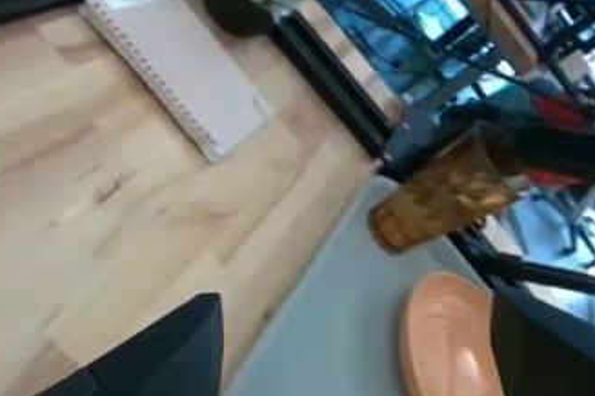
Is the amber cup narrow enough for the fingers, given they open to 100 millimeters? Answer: Yes
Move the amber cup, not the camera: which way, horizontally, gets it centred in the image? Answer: left
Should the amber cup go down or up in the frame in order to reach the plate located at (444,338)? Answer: down
